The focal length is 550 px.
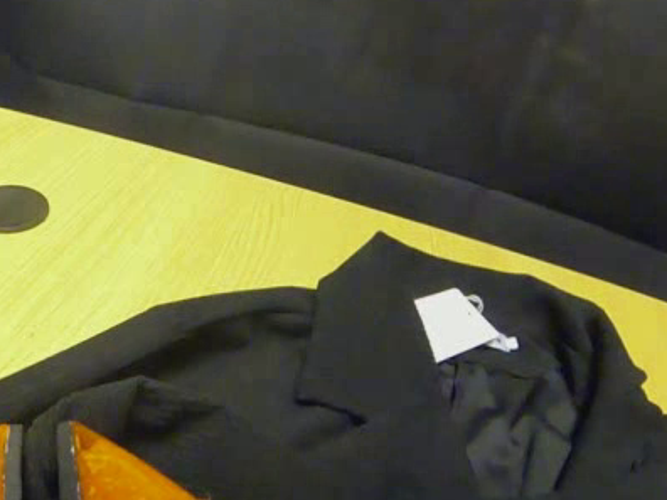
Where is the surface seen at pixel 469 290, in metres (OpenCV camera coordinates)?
(0.087, 0.027, 0.338)

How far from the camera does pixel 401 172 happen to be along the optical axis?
580mm

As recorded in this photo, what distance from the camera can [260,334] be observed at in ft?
0.858

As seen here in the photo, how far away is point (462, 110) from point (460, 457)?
0.404 metres

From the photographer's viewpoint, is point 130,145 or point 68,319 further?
point 130,145

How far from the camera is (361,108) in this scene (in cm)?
54.7

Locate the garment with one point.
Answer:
[240,413]

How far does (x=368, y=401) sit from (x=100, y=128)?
488 millimetres

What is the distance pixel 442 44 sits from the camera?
509 millimetres

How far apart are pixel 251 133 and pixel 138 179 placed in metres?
0.241

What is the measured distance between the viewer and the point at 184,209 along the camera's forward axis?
33.5 cm

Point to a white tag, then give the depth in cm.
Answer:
[450,322], 30.7 cm

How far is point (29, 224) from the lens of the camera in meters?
0.271

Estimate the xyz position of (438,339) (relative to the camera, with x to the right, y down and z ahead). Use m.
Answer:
(0.060, 0.051, 0.293)

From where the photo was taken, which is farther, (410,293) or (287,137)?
(287,137)

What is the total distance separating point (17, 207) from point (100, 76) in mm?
328

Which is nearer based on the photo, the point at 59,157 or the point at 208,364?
the point at 208,364

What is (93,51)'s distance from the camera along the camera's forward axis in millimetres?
524

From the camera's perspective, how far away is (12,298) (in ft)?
0.757
